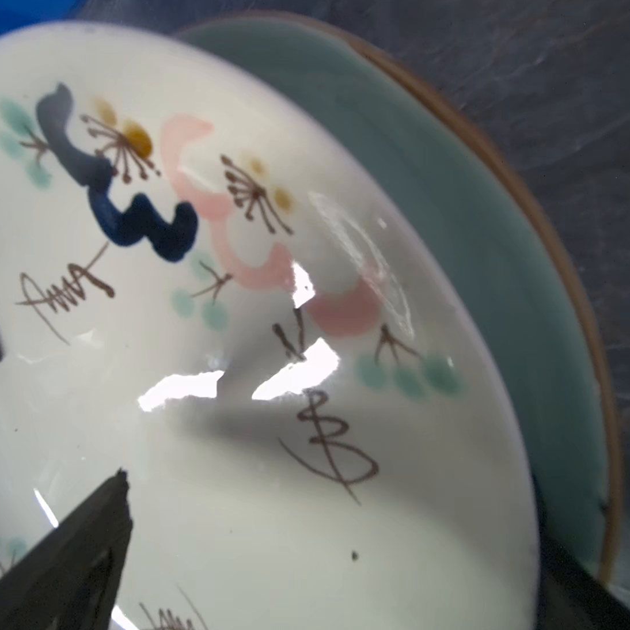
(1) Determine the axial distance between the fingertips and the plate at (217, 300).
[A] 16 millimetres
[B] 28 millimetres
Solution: [A]
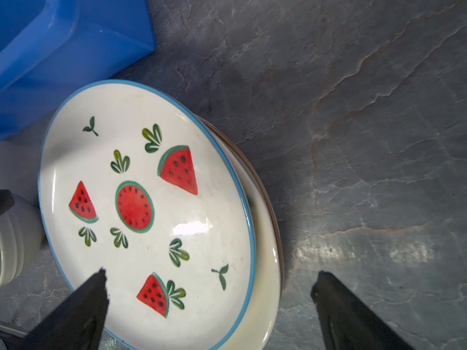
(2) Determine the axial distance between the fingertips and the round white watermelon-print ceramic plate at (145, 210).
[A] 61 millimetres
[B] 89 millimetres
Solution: [B]
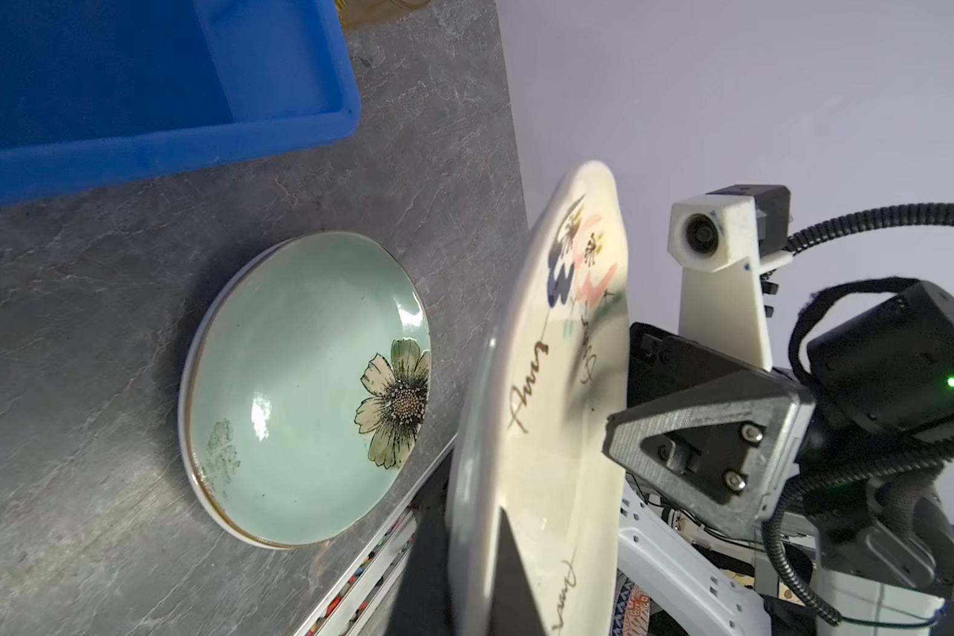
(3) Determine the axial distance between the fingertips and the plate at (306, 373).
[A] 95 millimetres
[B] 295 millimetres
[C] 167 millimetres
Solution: [C]
